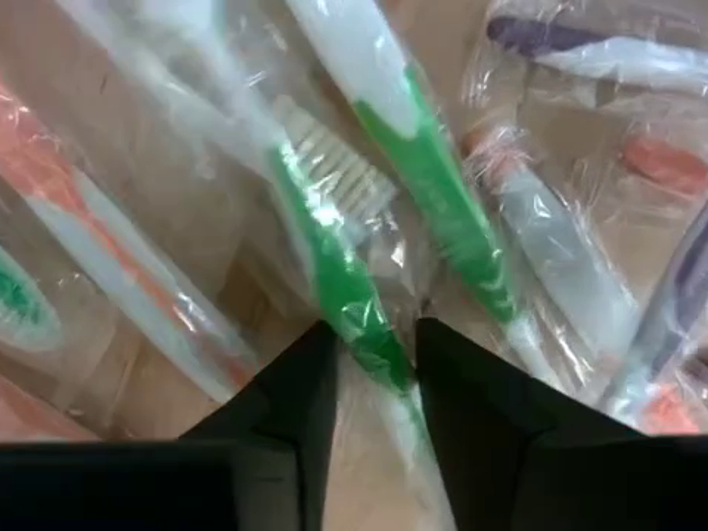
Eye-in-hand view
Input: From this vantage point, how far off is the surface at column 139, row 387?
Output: 103 mm
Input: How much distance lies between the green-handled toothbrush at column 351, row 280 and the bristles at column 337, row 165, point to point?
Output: 22 mm
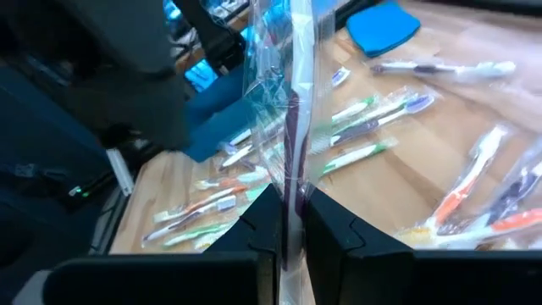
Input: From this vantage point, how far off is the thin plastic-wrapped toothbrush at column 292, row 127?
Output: 83 mm
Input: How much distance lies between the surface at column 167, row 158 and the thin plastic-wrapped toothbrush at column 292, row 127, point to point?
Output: 635 mm
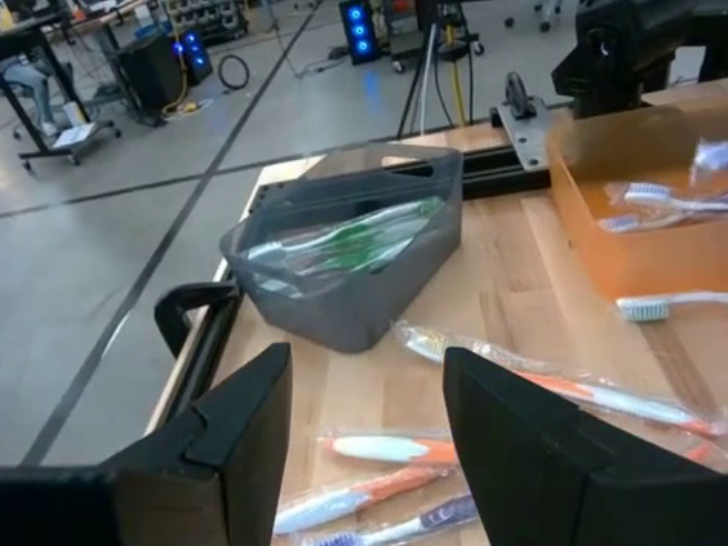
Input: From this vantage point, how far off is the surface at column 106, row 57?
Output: 3665 mm
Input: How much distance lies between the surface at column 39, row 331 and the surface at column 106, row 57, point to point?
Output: 2585 mm
